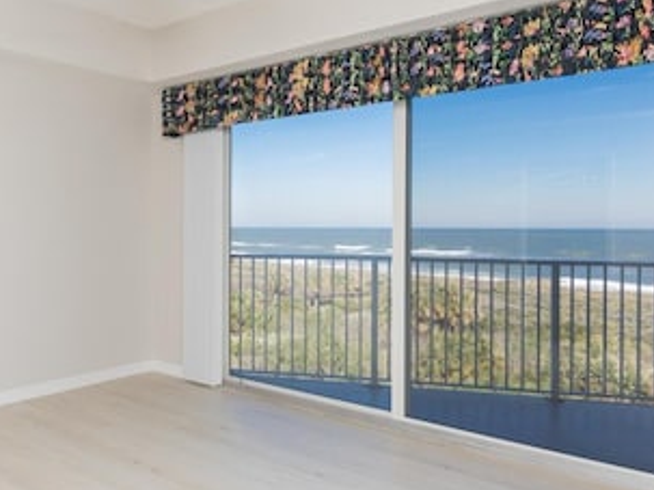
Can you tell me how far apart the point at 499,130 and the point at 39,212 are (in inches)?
117

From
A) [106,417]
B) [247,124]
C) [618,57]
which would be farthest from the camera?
[247,124]

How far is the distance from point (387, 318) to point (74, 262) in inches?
88.3

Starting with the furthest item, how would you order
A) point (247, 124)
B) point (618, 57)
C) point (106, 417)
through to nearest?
1. point (247, 124)
2. point (106, 417)
3. point (618, 57)

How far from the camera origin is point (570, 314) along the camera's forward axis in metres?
4.02

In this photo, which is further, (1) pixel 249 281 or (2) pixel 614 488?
(1) pixel 249 281

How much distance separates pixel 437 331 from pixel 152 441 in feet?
5.91

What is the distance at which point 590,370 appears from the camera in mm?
3992

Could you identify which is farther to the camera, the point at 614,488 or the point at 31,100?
the point at 31,100

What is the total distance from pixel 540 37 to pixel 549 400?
2.00 meters

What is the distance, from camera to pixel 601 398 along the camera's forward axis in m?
3.95

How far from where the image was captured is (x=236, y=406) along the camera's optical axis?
14.1ft

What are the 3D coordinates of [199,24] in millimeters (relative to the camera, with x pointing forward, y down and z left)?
(4412, -1546, 903)

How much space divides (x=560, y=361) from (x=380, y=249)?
3.84ft

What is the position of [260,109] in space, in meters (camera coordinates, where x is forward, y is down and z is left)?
(4.40, -0.93, 0.48)

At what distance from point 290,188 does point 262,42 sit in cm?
115

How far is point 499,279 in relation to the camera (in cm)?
405

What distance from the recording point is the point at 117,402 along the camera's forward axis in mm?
4187

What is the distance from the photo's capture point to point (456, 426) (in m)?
3.88

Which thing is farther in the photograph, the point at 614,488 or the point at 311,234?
the point at 311,234

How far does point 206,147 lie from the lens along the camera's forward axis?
4754 millimetres

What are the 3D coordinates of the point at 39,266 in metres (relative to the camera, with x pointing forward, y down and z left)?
(4.22, 0.15, 2.01)

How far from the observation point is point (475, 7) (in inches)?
133
